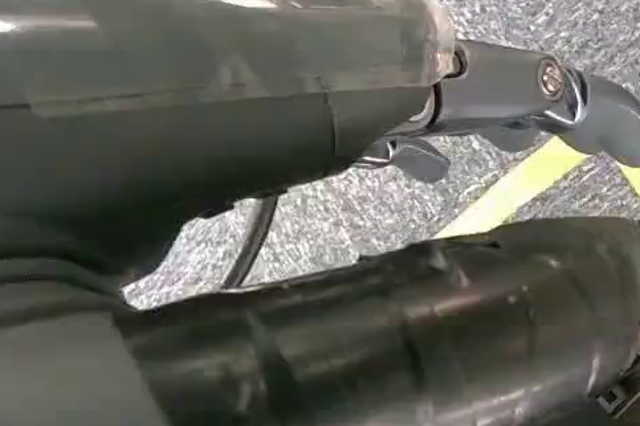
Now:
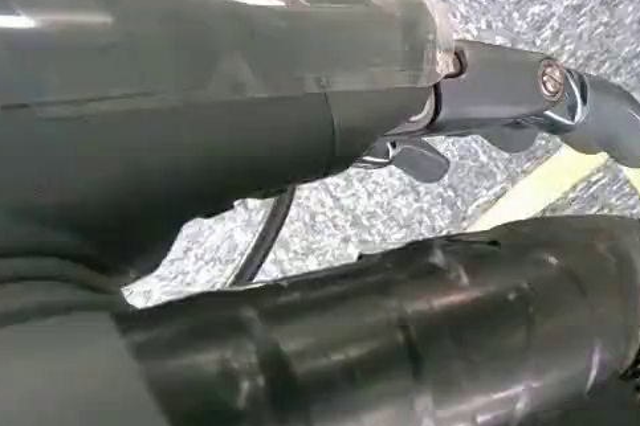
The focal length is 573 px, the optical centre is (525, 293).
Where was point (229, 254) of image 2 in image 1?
[220, 236]
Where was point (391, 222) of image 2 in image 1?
[382, 207]
